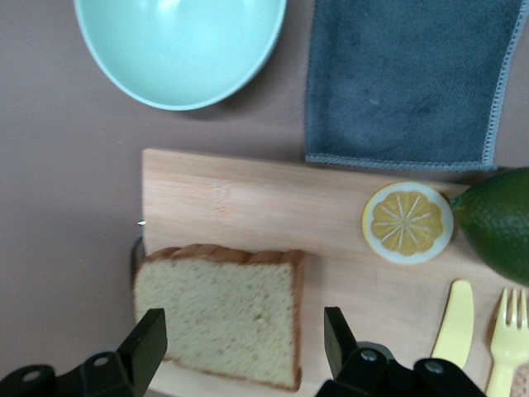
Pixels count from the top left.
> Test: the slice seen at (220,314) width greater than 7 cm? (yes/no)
Yes.
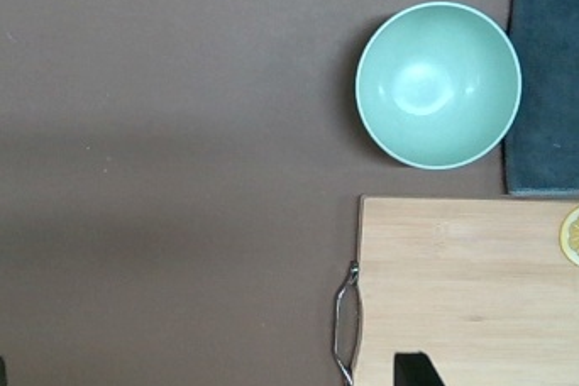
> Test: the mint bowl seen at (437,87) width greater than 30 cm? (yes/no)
No.
